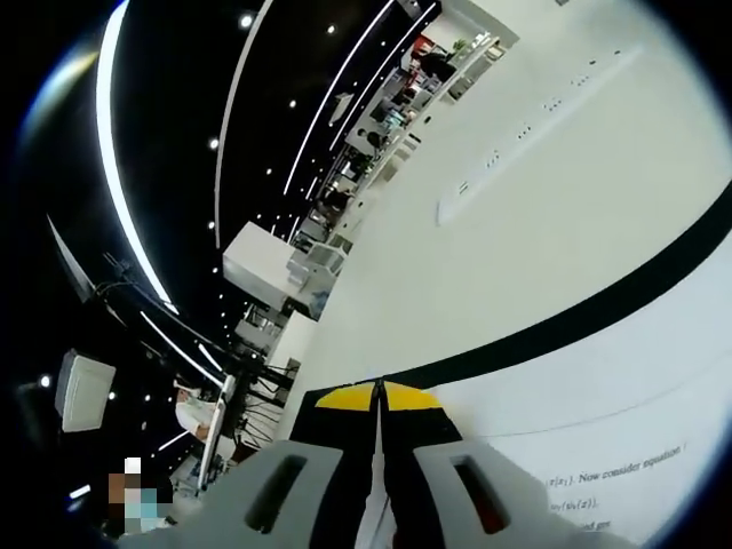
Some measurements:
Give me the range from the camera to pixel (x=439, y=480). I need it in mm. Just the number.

45

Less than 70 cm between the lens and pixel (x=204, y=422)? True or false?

False.

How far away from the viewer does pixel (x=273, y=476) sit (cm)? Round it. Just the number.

4

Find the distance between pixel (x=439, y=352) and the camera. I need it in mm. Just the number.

120

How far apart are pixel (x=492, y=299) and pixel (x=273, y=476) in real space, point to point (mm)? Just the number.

111

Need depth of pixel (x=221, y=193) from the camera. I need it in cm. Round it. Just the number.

300

